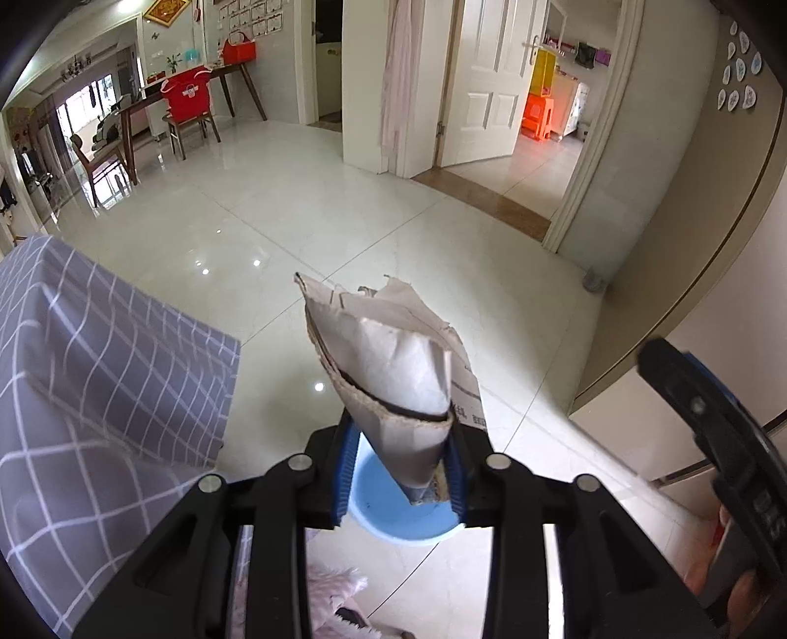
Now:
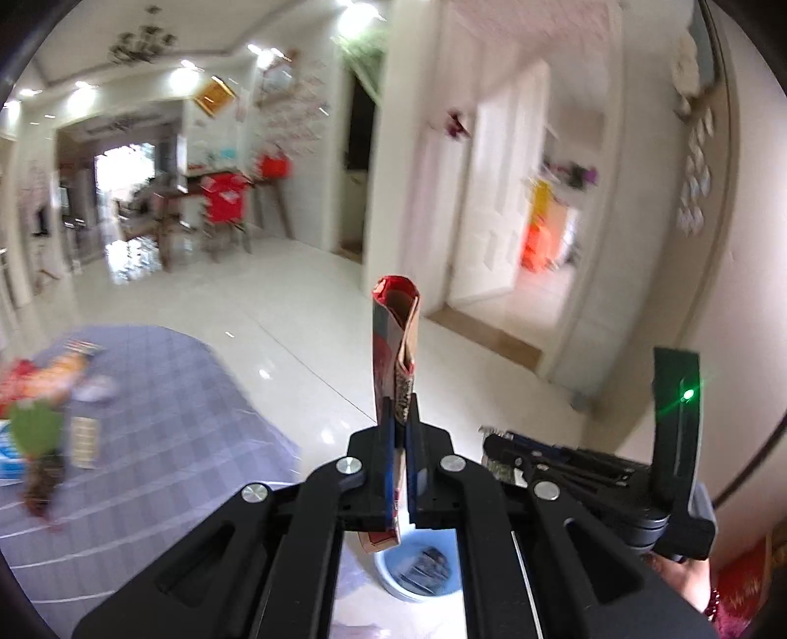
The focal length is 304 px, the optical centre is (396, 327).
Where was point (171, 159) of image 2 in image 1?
[133, 80]
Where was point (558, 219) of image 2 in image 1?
[564, 91]
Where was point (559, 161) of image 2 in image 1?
[565, 38]
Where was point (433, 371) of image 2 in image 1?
[427, 240]
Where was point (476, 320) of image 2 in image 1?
[473, 183]
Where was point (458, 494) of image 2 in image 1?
on the gripper
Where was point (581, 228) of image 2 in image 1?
[590, 106]
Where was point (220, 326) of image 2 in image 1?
[188, 221]
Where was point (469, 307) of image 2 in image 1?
[465, 169]
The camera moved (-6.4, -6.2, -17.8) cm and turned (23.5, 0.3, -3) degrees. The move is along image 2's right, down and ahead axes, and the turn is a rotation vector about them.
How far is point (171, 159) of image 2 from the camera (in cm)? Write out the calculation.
Match in image 1: (133, 80)
Lens distortion: too large to triangulate
Depth ≈ 309.9 cm
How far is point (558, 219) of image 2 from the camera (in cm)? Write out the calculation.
Match in image 1: (564, 91)
Lens distortion: too large to triangulate
Depth ≈ 285.6 cm
